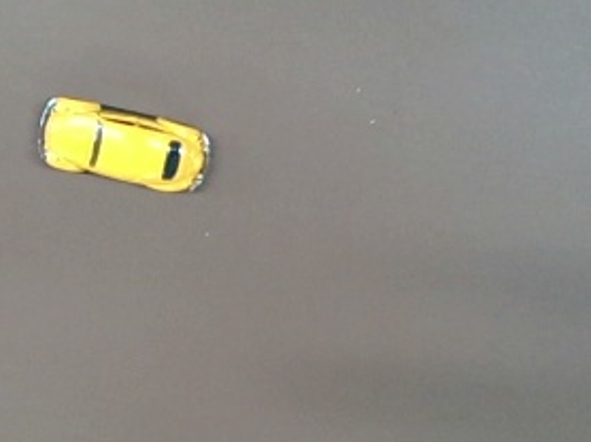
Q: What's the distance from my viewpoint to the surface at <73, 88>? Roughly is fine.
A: 54cm
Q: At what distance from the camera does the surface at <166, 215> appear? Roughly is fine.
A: 56cm
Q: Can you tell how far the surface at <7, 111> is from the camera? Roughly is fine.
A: 53cm
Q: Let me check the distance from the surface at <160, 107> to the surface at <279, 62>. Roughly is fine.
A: 8cm
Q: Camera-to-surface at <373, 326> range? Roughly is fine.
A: 60cm
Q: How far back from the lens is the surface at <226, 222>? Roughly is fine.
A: 57cm
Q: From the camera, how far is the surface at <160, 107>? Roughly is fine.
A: 55cm
